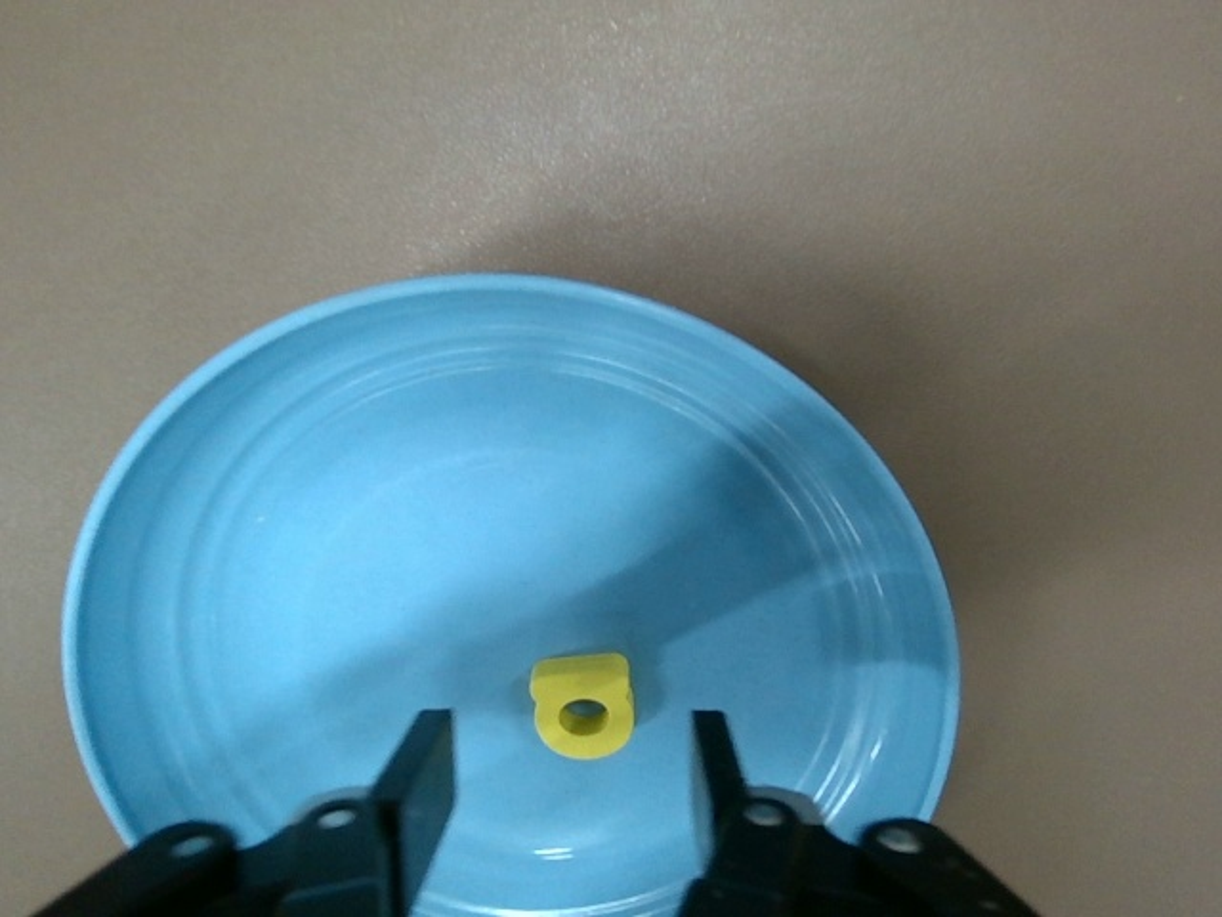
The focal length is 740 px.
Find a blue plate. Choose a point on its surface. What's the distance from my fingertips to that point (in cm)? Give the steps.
Where the fingertips would meet: pixel (570, 746), depth: about 16.4 cm
Blue plate: pixel (384, 476), depth: about 17.0 cm
Forward = object depth - fingertip depth = 17.0 - 16.4 = 0.6 cm
Right of the fingertips: about -4.3 cm
Down from the fingertips: about -6.0 cm
Straight-line distance = sqrt(forward^2 + right^2 + down^2) = sqrt(0.6^2 + (-4.3)^2 + (-6.0)^2) = 7.4 cm
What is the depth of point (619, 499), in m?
0.17
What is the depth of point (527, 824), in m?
0.20
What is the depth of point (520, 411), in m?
0.16
